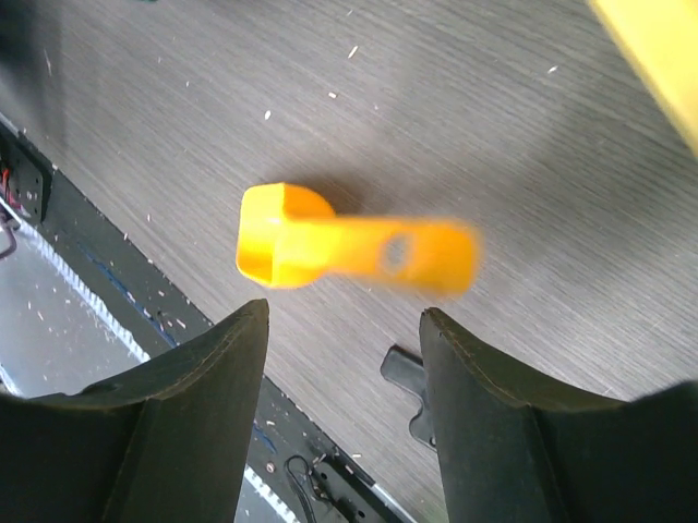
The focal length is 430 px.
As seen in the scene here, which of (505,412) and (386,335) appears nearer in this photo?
(505,412)

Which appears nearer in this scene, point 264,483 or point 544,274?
point 544,274

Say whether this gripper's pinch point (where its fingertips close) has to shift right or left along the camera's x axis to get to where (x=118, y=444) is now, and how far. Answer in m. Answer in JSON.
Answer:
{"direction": "left", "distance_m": 0.027}

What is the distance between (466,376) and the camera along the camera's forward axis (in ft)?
0.296

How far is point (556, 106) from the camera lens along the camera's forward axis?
195 millimetres

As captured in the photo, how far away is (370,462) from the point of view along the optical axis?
322mm

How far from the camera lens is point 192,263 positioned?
37.0cm

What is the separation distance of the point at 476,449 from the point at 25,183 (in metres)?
0.570

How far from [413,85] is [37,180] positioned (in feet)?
1.466

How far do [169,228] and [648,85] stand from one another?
0.354 metres

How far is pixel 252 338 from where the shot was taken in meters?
0.126

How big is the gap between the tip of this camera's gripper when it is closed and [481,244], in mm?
113

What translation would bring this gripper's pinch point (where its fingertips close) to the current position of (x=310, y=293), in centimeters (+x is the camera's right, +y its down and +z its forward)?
(-2.6, 0.5, 15.7)

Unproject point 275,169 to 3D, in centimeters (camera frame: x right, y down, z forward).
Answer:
(-5.2, -6.3, 29.3)

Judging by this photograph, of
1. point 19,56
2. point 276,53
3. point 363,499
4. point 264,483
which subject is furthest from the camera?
point 19,56

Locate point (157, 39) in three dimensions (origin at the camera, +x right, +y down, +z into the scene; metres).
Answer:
(-0.146, -0.167, 0.320)

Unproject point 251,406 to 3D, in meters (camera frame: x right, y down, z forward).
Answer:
(-0.029, 0.043, 0.126)

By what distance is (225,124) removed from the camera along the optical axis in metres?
0.306

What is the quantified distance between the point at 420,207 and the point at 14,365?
753 mm

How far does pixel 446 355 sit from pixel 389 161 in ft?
0.528

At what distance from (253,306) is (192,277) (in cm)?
26.2

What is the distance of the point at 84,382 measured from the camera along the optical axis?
0.554 m

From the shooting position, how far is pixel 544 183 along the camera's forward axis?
0.206 m

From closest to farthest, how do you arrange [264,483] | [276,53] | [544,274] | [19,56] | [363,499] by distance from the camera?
[544,274], [276,53], [363,499], [264,483], [19,56]

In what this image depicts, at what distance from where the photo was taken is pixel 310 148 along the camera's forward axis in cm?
27.3

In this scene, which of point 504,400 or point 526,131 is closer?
point 504,400

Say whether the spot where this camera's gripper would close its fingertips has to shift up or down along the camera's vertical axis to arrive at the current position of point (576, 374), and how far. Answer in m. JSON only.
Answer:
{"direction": "down", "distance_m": 0.041}
